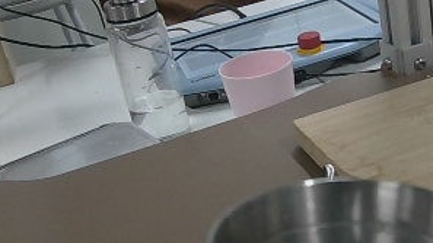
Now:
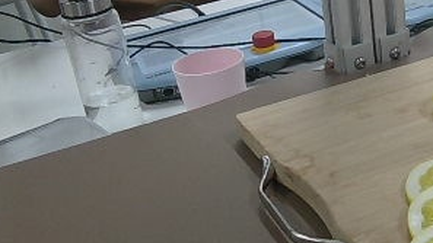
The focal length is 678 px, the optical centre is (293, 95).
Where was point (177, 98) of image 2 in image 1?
[222, 102]
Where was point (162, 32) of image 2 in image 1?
[204, 35]
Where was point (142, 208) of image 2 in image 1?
[200, 221]
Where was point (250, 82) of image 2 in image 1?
[298, 84]
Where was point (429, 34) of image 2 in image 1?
out of view
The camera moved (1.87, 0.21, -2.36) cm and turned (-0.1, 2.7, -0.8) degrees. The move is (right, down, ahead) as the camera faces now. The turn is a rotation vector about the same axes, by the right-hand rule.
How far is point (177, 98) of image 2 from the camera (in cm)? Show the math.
Match in image 1: (222, 102)
Lens distortion: small
Corrected for the turn = (222, 102) rotated by (0.1, -2.7, 0.8) degrees = (189, 100)
Disparity in x = 189 − 177 = 12 px
Pixels from centre = 189 − 293 = -104 px
Depth = (focal length × move right − pixels from centre × move ahead) / disparity = (678 × 1.87 − (-104) × (-2.36)) / 12 = (1267.86 − 245.44) / 12 = 1022.42 / 12 = 85.2 cm
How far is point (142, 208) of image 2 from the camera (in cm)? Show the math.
Match in image 1: (200, 221)
Lens distortion: small
Corrected for the turn = (200, 221) rotated by (0.1, -2.7, 0.8) degrees = (165, 219)
Disparity in x = 165 − 142 = 23 px
Pixels from centre = 165 − 293 = -128 px
Depth = (focal length × move right − pixels from centre × move ahead) / disparity = (678 × 1.87 − (-128) × (-2.36)) / 23 = (1267.86 − 302.08) / 23 = 965.78 / 23 = 42.0 cm
